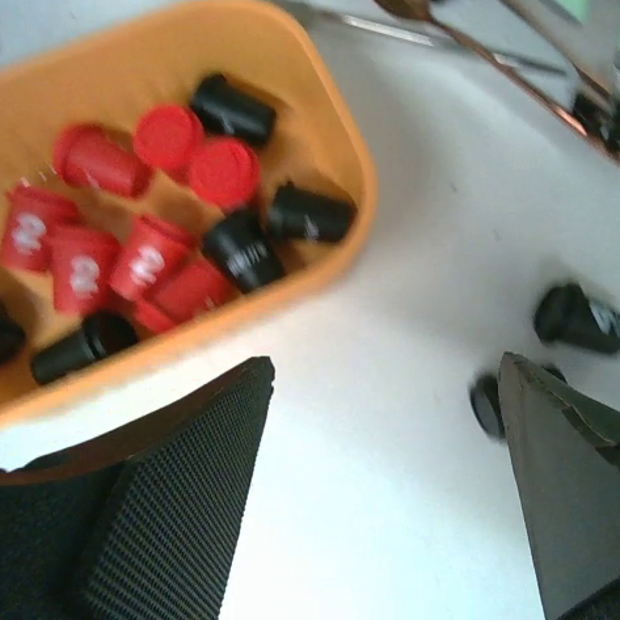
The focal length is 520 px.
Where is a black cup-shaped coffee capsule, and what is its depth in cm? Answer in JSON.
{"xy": [226, 109], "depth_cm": 28.2}
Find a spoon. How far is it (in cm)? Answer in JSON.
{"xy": [414, 11], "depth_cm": 31.8}
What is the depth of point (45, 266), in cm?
27.4
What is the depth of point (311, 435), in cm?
27.1
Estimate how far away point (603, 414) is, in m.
0.097
